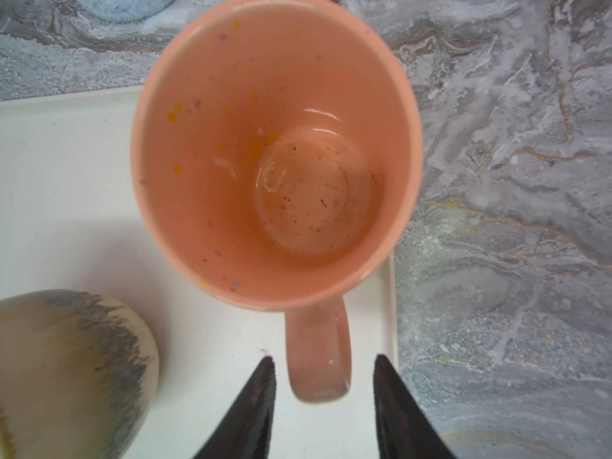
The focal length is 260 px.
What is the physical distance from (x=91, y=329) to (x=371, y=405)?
16.1cm

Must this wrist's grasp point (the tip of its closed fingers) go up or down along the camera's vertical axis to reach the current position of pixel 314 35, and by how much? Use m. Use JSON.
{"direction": "up", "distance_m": 0.105}

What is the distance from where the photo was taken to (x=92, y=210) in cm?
19.7

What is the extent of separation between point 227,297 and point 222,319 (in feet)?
0.39

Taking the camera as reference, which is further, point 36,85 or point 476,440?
point 36,85

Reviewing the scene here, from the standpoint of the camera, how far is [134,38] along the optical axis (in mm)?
195

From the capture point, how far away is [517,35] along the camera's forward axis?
0.493ft

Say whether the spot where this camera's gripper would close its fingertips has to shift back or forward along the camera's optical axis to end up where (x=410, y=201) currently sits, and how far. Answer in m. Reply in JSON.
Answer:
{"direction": "back", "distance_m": 0.031}

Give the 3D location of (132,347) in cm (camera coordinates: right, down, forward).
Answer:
(-9.4, 6.0, 14.8)

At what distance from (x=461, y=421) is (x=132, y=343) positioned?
0.20 meters

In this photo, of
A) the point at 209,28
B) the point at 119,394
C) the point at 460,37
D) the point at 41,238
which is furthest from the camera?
the point at 41,238

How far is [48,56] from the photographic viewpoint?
207mm

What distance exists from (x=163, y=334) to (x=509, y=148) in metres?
0.26

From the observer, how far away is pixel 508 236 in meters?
0.15

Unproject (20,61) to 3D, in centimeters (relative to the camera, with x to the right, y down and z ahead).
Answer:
(-22.0, -12.2, 21.2)

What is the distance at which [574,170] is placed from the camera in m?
0.14

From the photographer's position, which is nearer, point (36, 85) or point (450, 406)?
point (450, 406)

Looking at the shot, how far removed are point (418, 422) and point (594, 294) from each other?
6.50 inches

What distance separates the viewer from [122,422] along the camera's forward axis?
13.7 centimetres

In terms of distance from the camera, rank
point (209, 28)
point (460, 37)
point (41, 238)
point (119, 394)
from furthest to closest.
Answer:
point (41, 238) > point (460, 37) > point (119, 394) > point (209, 28)

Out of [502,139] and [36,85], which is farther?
[36,85]

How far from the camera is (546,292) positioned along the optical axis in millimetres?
148

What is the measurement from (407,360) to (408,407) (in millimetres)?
106

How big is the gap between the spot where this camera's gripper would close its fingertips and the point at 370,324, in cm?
7.7

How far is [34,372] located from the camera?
114mm

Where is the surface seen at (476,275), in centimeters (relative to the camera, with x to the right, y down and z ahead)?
(10.6, 2.7, 15.5)

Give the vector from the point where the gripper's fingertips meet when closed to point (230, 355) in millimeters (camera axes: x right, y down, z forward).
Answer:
(-56, 31, 84)
